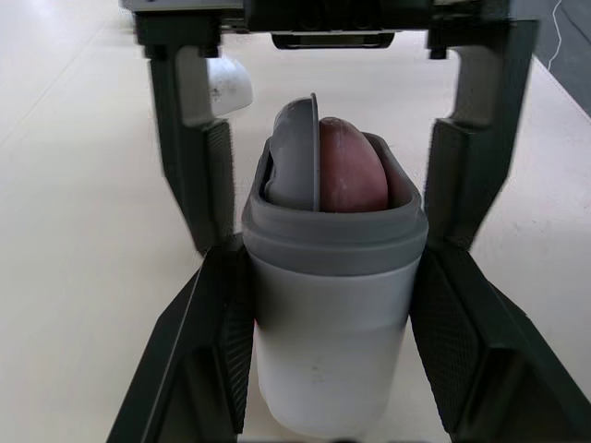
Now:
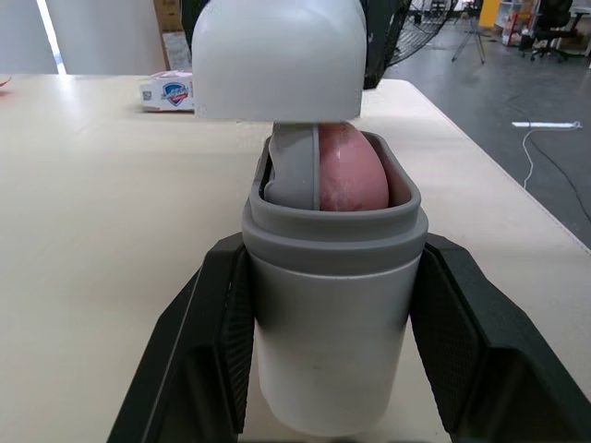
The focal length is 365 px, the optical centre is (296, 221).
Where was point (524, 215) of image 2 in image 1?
out of view
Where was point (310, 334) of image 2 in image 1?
moved
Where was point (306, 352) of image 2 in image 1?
moved
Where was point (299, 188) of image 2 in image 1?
moved
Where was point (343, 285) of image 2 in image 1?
moved
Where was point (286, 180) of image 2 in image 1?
moved
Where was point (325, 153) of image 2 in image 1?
moved
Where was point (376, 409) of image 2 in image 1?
moved
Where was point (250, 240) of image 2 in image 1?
on the gripper
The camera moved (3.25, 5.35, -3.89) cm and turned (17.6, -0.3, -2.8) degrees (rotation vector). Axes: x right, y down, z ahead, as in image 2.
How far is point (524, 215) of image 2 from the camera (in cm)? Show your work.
Same point in image 1: out of view, so can't triangulate
Estimated depth ≈ 24.1 cm
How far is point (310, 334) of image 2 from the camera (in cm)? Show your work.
Same point in image 1: it moved, so can't triangulate
Estimated depth ≈ 7.9 cm
